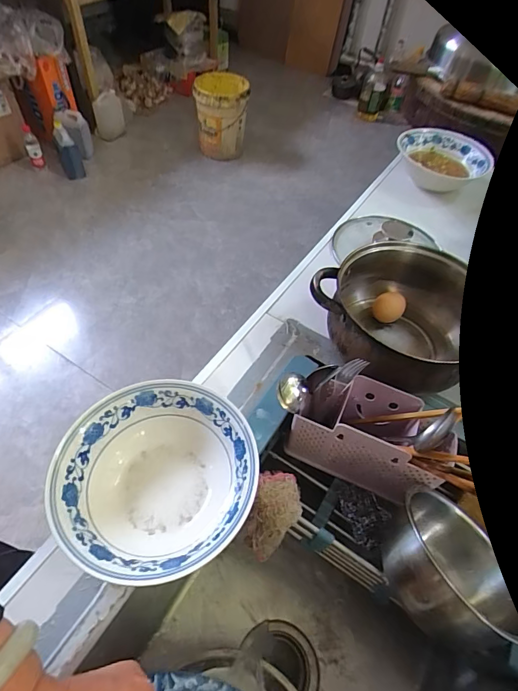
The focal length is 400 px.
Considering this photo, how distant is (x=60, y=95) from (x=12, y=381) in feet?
5.560

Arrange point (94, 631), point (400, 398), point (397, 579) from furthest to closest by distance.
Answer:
point (400, 398) → point (397, 579) → point (94, 631)

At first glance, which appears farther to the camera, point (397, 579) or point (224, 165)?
point (224, 165)

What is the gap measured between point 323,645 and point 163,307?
1.356m

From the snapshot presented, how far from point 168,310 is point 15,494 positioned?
84.0cm

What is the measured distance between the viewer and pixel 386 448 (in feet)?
1.427

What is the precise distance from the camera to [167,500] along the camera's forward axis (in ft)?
1.390

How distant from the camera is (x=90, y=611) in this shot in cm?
36.7

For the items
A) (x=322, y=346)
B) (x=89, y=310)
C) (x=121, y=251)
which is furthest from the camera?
(x=121, y=251)

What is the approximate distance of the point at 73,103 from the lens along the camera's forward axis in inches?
88.13

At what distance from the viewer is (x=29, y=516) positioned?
1.131 meters

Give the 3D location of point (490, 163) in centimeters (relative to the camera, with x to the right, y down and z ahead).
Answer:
(48.8, -38.2, 83.3)

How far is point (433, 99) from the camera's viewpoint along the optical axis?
3.105 ft

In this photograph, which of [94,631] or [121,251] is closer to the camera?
[94,631]

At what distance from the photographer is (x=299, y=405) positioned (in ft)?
1.566

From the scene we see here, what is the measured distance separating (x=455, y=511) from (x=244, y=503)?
0.245 m

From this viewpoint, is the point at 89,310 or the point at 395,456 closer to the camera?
the point at 395,456

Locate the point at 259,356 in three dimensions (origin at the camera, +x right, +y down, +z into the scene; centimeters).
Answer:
(0.1, 1.6, 56.2)

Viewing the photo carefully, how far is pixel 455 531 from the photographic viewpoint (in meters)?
0.436

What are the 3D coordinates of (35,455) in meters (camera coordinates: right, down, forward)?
(-0.697, 0.344, 1.236)

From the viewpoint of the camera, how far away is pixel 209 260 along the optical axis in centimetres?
187.8

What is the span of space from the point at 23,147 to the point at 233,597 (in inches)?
99.67

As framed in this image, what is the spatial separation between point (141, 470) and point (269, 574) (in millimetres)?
286
